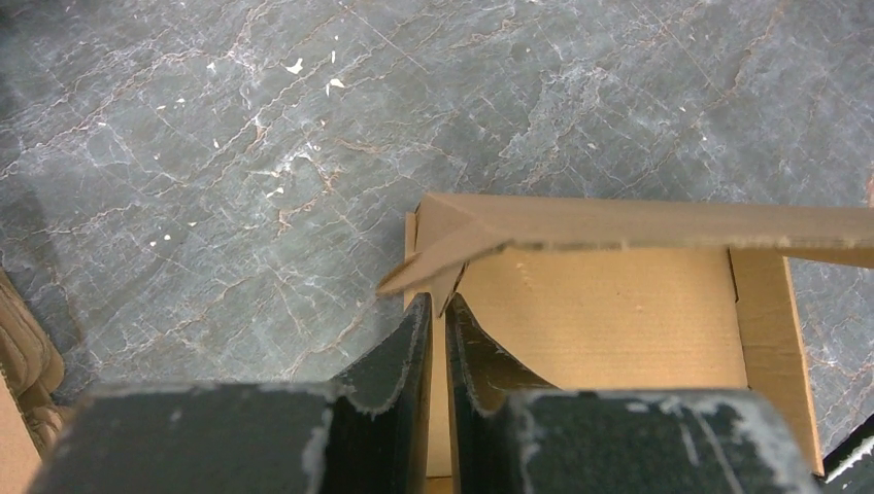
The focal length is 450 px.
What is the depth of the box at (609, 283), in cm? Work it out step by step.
True size ≈ 21.3 cm
Endpoints: (408, 234), (799, 330)
Size in pixels = √((799 − 408)² + (330 − 234)²) = 403 px
Distance = focal length × true size ÷ size in pixels = 450 × 21.3 ÷ 403 = 23.8 cm
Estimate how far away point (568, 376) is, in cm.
23.5
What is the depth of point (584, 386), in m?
0.236
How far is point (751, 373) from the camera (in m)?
0.251
